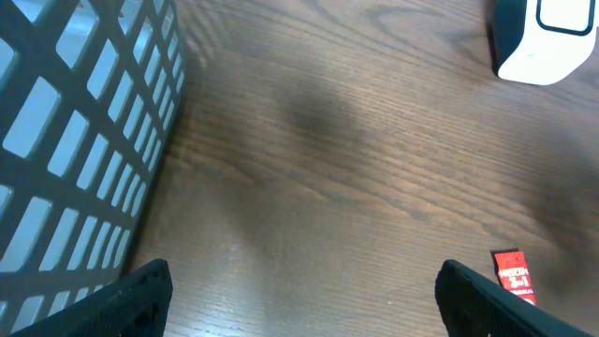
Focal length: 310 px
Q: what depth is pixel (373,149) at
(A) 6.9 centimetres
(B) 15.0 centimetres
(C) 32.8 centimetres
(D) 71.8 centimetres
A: (C) 32.8 centimetres
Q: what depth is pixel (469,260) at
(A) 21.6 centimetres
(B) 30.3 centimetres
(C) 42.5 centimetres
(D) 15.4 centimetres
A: (B) 30.3 centimetres
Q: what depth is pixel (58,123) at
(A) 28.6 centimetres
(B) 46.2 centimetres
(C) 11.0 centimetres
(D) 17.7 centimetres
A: (C) 11.0 centimetres
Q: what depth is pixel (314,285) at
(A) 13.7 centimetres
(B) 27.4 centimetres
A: (B) 27.4 centimetres
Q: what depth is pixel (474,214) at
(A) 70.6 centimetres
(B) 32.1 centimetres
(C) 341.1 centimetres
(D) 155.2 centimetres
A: (B) 32.1 centimetres
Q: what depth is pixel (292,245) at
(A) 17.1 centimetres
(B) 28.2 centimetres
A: (B) 28.2 centimetres
